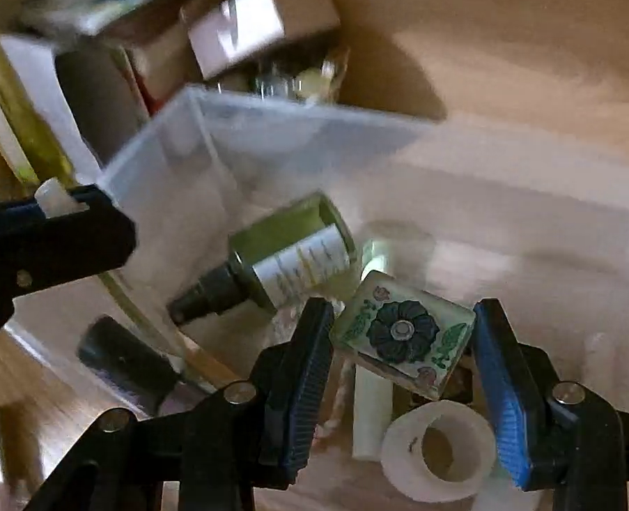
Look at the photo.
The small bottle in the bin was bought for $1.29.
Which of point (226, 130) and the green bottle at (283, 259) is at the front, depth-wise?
the green bottle at (283, 259)

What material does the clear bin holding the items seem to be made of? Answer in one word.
Plastic

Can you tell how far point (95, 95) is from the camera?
23.6 cm

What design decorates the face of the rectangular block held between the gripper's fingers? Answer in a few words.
A dark flower with leaves

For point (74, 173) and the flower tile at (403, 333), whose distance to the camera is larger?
point (74, 173)

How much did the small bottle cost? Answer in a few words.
$1.29

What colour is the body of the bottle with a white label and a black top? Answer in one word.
Green

